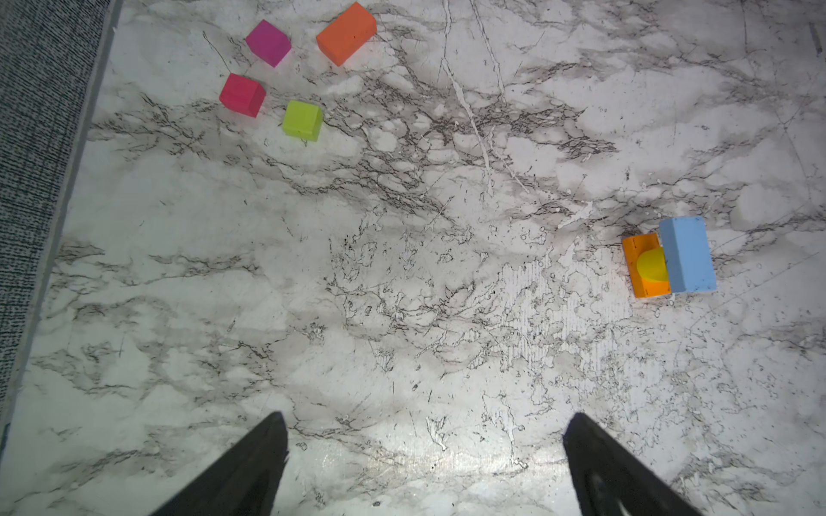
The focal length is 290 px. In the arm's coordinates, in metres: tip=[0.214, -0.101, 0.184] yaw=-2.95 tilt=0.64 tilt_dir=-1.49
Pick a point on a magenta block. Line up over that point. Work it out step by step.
Magenta block: at (268, 41)
Spot straight below the gripper: (406, 357)
Error right in the picture ≈ -0.144 m
Error up in the picture ≈ 0.298 m
Picture right, in the arm's axes = (cos(yaw), sin(yaw)) = (cos(-2.95), sin(-2.95)) = (-0.982, -0.190)
Picture up, in the arm's axes = (-sin(yaw), cos(yaw)) = (0.190, -0.982)
Move = error right * picture right + error up * picture up = -0.144 * (-0.982, -0.190) + 0.298 * (0.190, -0.982) = (0.198, -0.265) m
Goal = tip + move = (0.214, -0.101) + (0.198, -0.265) = (0.412, -0.366) m
Distance to move = sqrt(0.198^2 + (-0.265)^2) = 0.331 m
Lined up before the move (within 0.02 m)? 0.331 >= 0.02, so no
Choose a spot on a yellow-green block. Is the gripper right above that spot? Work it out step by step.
Yellow-green block: at (302, 117)
Spot straight below the gripper: (406, 357)
Error right in the picture ≈ -0.104 m
Error up in the picture ≈ 0.219 m
Picture right, in the arm's axes = (cos(yaw), sin(yaw)) = (cos(-2.95), sin(-2.95)) = (-0.982, -0.190)
Picture up, in the arm's axes = (-sin(yaw), cos(yaw)) = (0.190, -0.982)
Move = error right * picture right + error up * picture up = -0.104 * (-0.982, -0.190) + 0.219 * (0.190, -0.982) = (0.144, -0.195) m
Goal = tip + move = (0.214, -0.101) + (0.144, -0.195) = (0.358, -0.296) m
Distance to move = sqrt(0.144^2 + (-0.195)^2) = 0.242 m
Lined up (within 0.02 m)? 0.242 >= 0.02, so no
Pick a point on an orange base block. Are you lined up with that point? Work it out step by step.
Orange base block: at (638, 244)
Spot straight below the gripper: (406, 357)
Error right in the picture ≈ 0.229 m
Error up in the picture ≈ 0.100 m
Picture right, in the arm's axes = (cos(yaw), sin(yaw)) = (cos(-2.95), sin(-2.95)) = (-0.982, -0.190)
Picture up, in the arm's axes = (-sin(yaw), cos(yaw)) = (0.190, -0.982)
Move = error right * picture right + error up * picture up = 0.229 * (-0.982, -0.190) + 0.100 * (0.190, -0.982) = (-0.206, -0.142) m
Goal = tip + move = (0.214, -0.101) + (-0.206, -0.142) = (0.008, -0.243) m
Distance to move = sqrt((-0.206)^2 + (-0.142)^2) = 0.250 m
Lined up (within 0.02 m)? 0.250 >= 0.02, so no
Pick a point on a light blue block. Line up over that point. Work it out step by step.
Light blue block: at (684, 237)
Spot straight below the gripper: (406, 357)
Error right in the picture ≈ 0.231 m
Error up in the picture ≈ 0.096 m
Picture right, in the arm's axes = (cos(yaw), sin(yaw)) = (cos(-2.95), sin(-2.95)) = (-0.982, -0.190)
Picture up, in the arm's axes = (-sin(yaw), cos(yaw)) = (0.190, -0.982)
Move = error right * picture right + error up * picture up = 0.231 * (-0.982, -0.190) + 0.096 * (0.190, -0.982) = (-0.209, -0.138) m
Goal = tip + move = (0.214, -0.101) + (-0.209, -0.138) = (0.005, -0.239) m
Distance to move = sqrt((-0.209)^2 + (-0.138)^2) = 0.250 m
Lined up before the move (within 0.02 m)? 0.250 >= 0.02, so no
